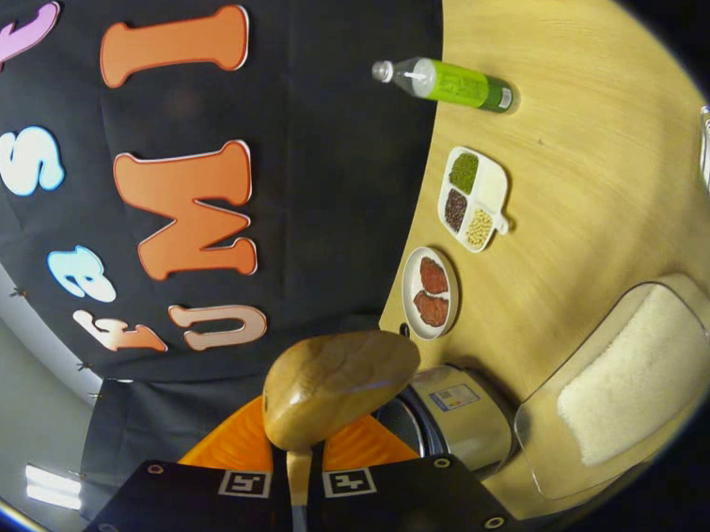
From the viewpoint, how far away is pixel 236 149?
0.535 m

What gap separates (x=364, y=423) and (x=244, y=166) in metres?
0.596

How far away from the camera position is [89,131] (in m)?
0.394

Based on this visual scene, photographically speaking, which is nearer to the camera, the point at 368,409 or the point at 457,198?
the point at 368,409

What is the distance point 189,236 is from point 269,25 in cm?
56.0

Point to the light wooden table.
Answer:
(563, 144)

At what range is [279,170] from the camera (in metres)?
0.594

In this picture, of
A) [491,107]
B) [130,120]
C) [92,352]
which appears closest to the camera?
[491,107]

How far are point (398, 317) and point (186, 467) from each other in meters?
0.863

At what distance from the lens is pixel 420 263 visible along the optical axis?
712 mm

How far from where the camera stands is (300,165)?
1.965 ft

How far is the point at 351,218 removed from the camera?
72.0 cm

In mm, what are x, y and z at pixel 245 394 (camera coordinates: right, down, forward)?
(-376, 545, 970)

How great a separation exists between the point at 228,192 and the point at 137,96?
32.1cm

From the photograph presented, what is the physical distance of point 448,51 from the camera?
0.433 m

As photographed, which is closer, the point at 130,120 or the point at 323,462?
the point at 323,462

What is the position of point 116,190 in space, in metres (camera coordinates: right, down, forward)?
(-0.522, -0.192, 0.497)

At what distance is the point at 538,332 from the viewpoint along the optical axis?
380 millimetres
